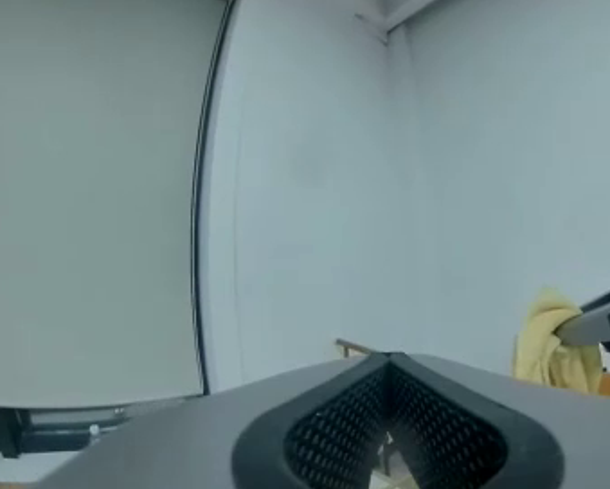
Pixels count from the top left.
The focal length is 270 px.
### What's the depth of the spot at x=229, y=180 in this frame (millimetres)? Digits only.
1065

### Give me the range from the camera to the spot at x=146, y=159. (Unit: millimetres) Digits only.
1071

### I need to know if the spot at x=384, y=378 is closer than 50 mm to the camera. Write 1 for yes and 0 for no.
0

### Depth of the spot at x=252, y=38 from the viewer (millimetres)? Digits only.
1120

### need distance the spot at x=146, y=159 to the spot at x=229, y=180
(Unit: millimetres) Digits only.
374

